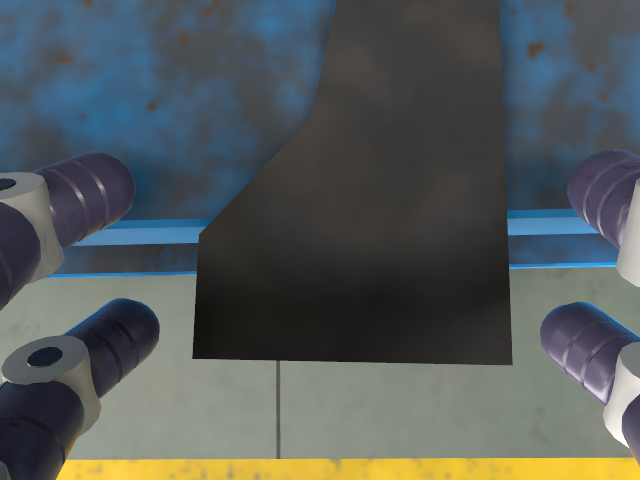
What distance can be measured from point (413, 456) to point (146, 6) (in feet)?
3.393

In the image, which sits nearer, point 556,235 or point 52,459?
point 52,459

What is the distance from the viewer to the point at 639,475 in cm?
107.1

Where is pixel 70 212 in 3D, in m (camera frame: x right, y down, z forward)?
(-0.074, -0.008, 0.164)

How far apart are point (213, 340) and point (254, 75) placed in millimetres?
118

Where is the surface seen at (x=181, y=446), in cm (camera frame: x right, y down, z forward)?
(-28.2, 42.0, 112.7)

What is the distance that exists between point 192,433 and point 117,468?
167 millimetres

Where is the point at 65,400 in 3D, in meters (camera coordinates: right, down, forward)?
(-0.077, 0.049, 0.168)

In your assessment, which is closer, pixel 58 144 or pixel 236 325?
pixel 236 325

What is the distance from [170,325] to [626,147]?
1056 millimetres

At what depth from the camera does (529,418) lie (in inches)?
43.28

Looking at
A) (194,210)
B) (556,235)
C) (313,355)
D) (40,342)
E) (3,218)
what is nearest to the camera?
(3,218)

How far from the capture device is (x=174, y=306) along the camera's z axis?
46.21 inches

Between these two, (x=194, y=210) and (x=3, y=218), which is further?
(x=194, y=210)

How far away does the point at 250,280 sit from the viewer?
0.224 metres

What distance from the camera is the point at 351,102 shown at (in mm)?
234

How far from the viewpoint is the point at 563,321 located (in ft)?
0.656

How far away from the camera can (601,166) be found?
0.563 feet

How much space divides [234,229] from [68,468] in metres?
1.127

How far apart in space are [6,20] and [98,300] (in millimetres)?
1007

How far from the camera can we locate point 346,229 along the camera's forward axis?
0.738 ft

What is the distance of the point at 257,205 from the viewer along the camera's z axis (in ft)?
0.750

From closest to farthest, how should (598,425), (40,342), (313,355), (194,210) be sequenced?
(40,342) → (313,355) → (194,210) → (598,425)
